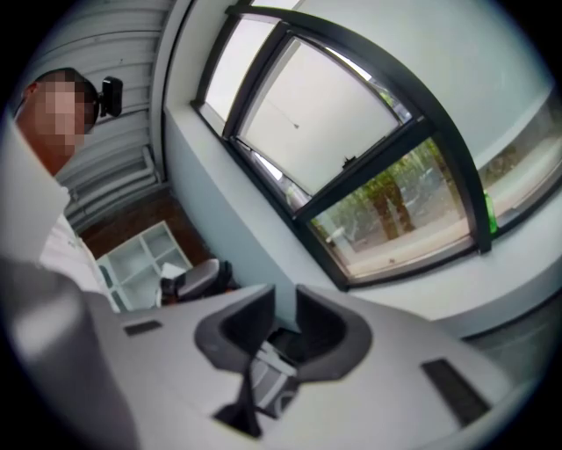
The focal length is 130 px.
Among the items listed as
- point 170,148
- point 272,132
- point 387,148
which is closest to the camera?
point 387,148

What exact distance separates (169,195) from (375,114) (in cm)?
239.6

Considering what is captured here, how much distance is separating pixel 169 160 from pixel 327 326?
1.887 meters

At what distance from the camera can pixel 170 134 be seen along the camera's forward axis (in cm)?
86.2

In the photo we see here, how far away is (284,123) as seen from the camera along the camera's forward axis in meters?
0.765

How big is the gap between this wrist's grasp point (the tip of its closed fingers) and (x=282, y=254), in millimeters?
662

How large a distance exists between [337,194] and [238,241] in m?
0.679

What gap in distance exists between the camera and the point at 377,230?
0.808m

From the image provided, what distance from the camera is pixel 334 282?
34.40 inches

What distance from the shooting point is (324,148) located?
0.797m

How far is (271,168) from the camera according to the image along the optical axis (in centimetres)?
100.6

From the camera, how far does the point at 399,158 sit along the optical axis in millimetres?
399

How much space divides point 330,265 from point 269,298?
91.2 centimetres

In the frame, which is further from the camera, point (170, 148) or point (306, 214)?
point (170, 148)

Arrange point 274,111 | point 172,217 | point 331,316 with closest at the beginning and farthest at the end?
point 331,316 < point 274,111 < point 172,217

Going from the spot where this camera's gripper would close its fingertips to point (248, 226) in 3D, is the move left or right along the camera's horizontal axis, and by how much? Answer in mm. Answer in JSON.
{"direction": "left", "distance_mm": 179}

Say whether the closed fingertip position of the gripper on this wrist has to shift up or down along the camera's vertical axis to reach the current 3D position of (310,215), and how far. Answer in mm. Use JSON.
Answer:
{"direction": "up", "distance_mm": 87}

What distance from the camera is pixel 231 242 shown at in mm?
960

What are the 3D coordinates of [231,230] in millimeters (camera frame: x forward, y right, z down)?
(860, -347, 63)

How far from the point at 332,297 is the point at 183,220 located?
200.4 cm

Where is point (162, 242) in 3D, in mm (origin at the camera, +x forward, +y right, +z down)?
(1203, -1386, 239)

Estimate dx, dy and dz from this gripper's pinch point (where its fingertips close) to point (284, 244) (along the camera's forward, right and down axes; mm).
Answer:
(691, 21, 90)

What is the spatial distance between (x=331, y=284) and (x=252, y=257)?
1.926 feet

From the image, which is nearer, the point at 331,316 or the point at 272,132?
the point at 331,316

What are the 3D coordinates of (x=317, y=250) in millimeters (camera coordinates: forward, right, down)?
(883, 239, 204)

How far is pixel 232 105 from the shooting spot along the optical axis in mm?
666

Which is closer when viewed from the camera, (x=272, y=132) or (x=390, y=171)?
(x=390, y=171)
